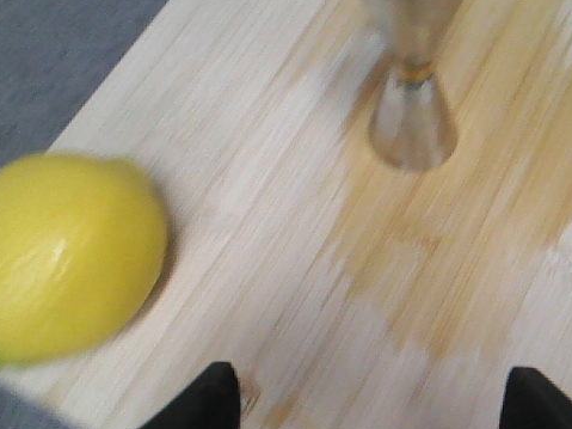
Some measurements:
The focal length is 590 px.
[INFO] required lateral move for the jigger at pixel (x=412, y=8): Right.
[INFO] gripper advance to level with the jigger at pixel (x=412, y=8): 96 mm.
